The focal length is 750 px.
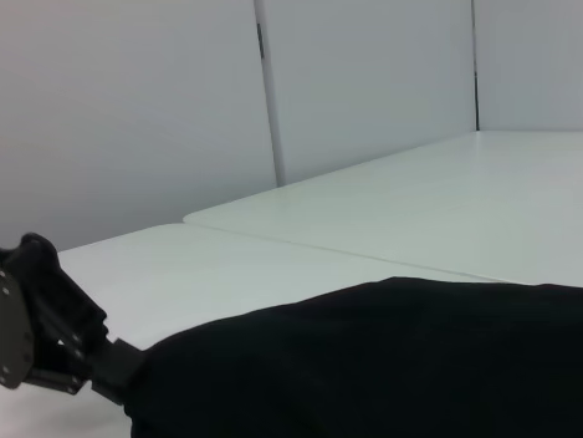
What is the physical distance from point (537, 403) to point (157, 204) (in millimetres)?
667

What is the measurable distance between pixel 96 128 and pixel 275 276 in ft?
1.24

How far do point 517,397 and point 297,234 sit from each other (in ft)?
1.34

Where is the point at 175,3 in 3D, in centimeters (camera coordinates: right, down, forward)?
(-13.8, -25.9, 91.6)

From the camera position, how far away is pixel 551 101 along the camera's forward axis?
3.746 feet

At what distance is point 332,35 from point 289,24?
7.4 cm

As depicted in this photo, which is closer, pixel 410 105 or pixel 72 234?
pixel 72 234

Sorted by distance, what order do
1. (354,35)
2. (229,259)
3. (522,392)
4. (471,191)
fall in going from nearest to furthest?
(522,392), (229,259), (471,191), (354,35)

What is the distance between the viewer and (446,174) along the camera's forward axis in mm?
951

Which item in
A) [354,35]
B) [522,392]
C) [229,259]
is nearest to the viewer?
[522,392]

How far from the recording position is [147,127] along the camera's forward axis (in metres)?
0.93

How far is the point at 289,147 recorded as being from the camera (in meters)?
1.04

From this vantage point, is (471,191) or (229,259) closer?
(229,259)

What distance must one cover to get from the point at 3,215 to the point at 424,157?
0.57m

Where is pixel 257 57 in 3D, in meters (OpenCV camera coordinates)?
(-0.044, -0.211, 0.992)

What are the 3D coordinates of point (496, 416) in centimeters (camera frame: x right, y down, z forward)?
(9.8, 9.5, 35.9)

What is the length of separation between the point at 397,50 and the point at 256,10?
9.71 inches

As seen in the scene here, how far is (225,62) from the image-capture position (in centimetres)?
96.8

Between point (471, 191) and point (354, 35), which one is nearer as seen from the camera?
point (471, 191)

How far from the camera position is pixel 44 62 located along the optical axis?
85.1cm

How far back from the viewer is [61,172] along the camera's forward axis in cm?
88.5

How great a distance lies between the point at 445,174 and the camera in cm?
95.2

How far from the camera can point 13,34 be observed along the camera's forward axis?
827 mm
